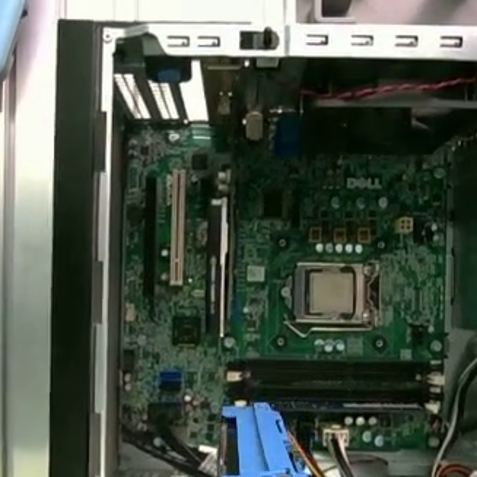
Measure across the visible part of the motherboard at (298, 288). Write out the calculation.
Physical size ≈ 24.3 cm
Endpoints: (125, 281), (445, 294)
Size in the image = √((445 - 125)² + (294 - 281)²) = 320 px
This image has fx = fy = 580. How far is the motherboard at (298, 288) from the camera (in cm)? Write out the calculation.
Distance = focal length × physical size / size in the image = 580 × 24.3 / 320 = 44.0 cm
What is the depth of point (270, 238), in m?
0.436
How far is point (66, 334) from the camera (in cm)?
28.1
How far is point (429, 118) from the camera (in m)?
0.312
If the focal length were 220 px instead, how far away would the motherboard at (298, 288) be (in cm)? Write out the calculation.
Distance = focal length × physical size / size in the image = 220 × 24.3 / 320 = 16.7 cm
